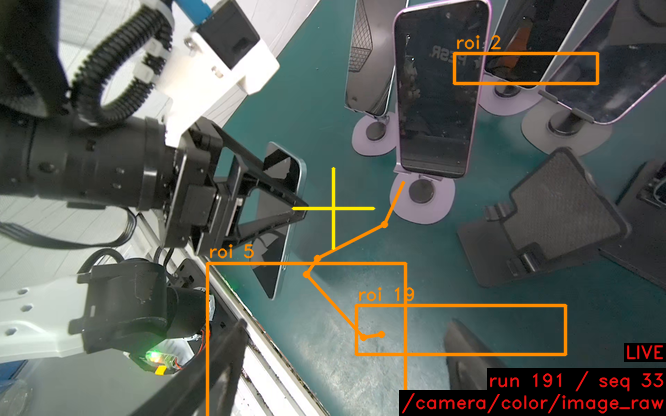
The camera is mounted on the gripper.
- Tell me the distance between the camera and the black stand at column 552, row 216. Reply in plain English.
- Its depth is about 18.5 cm.
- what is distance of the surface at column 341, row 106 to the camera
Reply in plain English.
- 44.1 cm or so.
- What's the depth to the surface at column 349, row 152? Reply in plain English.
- I'd estimate 39.2 cm.
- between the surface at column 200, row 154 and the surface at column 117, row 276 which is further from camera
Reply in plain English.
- My answer is the surface at column 117, row 276.
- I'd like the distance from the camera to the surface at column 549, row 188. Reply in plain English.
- That's 18.5 cm.
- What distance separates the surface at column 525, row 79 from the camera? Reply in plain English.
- I'd estimate 27.2 cm.
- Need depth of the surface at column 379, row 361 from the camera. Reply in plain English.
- Maybe 26.4 cm.
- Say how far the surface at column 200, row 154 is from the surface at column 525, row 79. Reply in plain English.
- Roughly 34.2 cm in a straight line.
